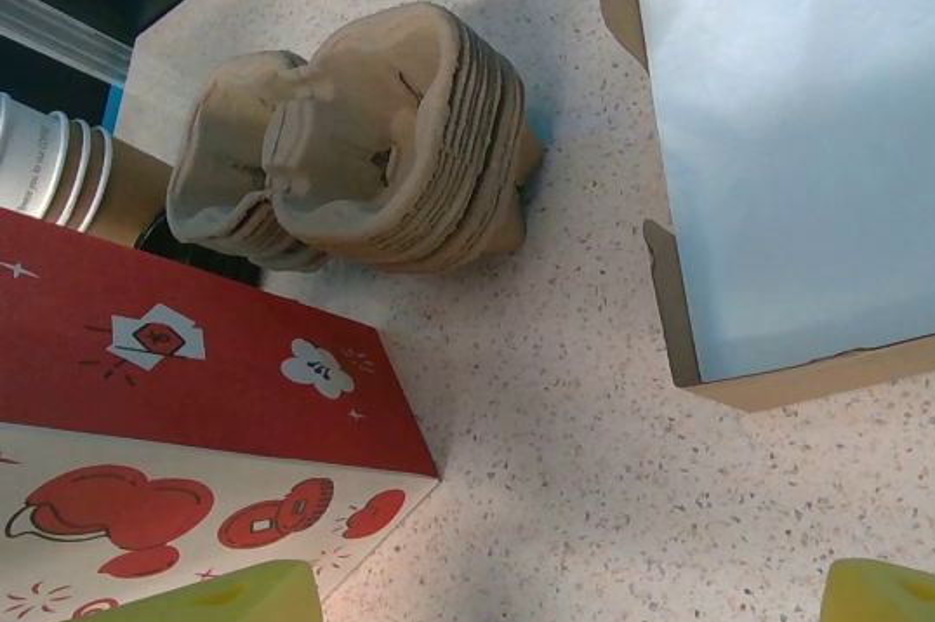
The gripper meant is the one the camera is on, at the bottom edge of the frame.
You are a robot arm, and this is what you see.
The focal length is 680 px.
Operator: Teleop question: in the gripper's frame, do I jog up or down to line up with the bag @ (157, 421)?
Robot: Move the gripper down.
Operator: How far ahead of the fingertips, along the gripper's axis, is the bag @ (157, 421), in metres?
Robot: About 0.135 metres, forward only.
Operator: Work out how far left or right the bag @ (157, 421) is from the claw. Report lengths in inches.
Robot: Looks like 5.7 inches to the left.
